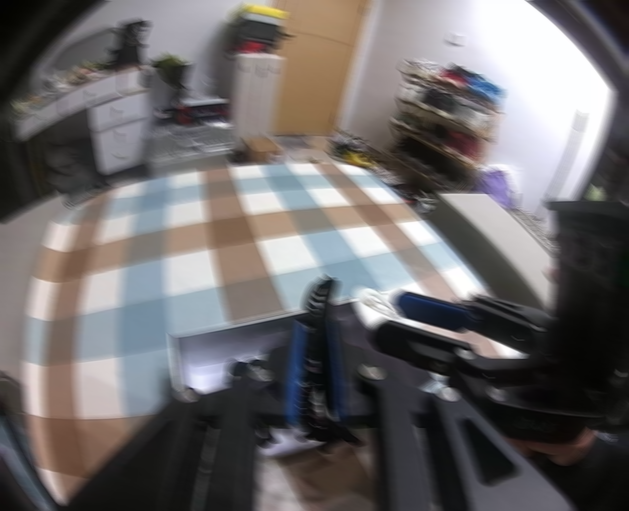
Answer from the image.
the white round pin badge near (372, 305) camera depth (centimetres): 14.1
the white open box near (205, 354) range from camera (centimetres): 17.7
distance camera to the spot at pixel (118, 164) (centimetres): 100.8
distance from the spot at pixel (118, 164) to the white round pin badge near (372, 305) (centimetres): 164.3
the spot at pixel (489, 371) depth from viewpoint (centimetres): 7.6
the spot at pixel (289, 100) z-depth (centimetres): 173.8
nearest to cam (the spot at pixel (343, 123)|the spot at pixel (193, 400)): spot at pixel (193, 400)
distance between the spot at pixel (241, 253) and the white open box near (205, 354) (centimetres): 15.3
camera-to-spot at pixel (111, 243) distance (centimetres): 26.0
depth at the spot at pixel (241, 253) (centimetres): 30.1
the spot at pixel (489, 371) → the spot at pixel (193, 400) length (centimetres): 11.4
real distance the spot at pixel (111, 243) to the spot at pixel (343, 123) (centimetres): 244.8
